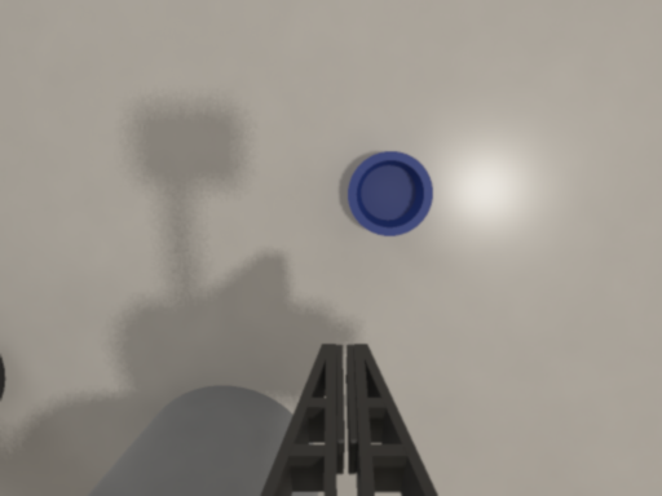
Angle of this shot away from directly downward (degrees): 10°
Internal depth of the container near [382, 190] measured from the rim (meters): 0.017 m
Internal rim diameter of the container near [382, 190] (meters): 0.036 m
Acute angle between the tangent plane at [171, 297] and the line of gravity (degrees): 90°
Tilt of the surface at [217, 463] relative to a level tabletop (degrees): 90°
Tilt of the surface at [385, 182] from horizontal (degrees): 0°
